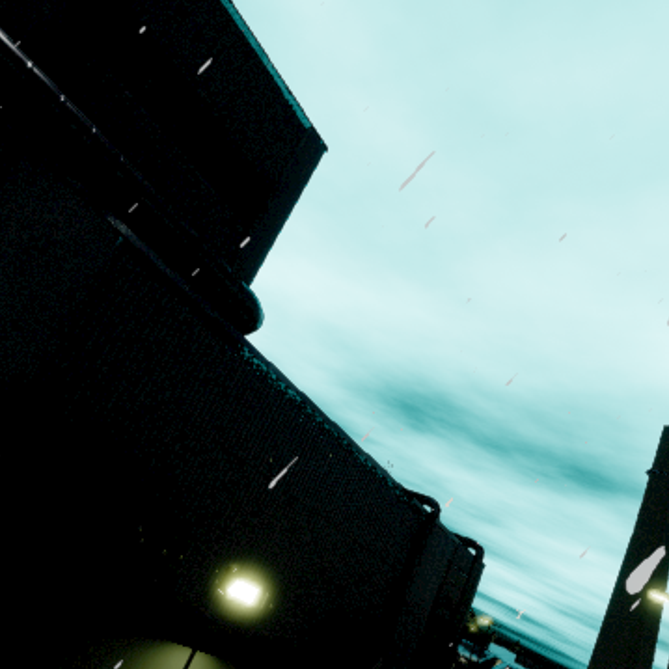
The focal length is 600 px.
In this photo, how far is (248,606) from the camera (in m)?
6.80

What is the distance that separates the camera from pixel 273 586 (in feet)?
23.3

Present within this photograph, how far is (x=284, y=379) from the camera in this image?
6475 mm

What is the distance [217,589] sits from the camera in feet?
20.9

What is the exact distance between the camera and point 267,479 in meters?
6.82

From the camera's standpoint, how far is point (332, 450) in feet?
25.4

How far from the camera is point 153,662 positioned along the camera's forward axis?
5920 mm
